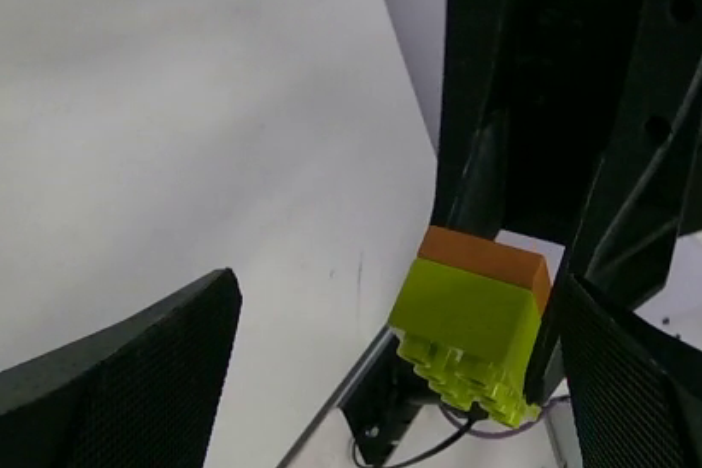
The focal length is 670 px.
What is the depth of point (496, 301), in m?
0.16
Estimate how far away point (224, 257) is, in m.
0.53
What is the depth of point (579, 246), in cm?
18.3
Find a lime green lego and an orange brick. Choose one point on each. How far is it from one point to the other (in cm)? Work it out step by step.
Lime green lego: at (470, 327), depth: about 16.1 cm
Orange brick: at (470, 253), depth: about 16.8 cm
Offset across the image: about 1.7 cm
Depth offset = 16.8 - 16.1 = 0.7 cm
Distance = sqrt(offset across the image^2 + depth offset^2) = sqrt(1.7^2 + 0.7^2) = 1.8 cm
